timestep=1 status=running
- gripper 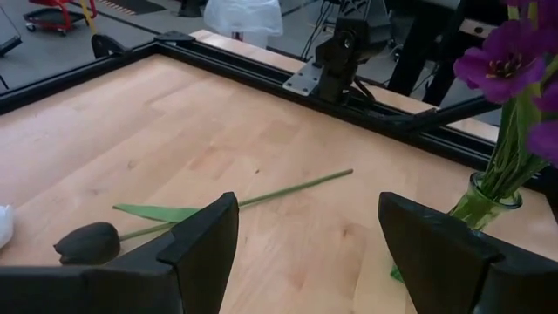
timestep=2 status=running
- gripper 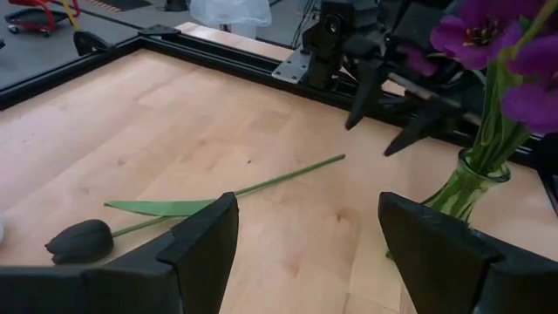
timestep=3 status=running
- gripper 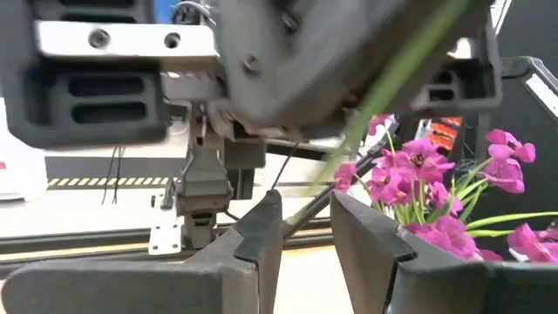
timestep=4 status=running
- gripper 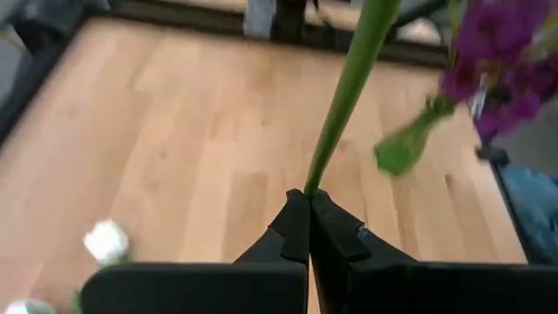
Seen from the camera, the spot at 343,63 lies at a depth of 21.5 inches.
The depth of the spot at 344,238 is 2.7 inches.
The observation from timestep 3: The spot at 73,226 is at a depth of 19.2 inches.
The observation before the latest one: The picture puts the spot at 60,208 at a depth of 21.2 inches.
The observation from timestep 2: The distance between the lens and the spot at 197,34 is 24.8 inches.
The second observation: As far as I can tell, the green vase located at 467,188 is 8.1 inches from the camera.
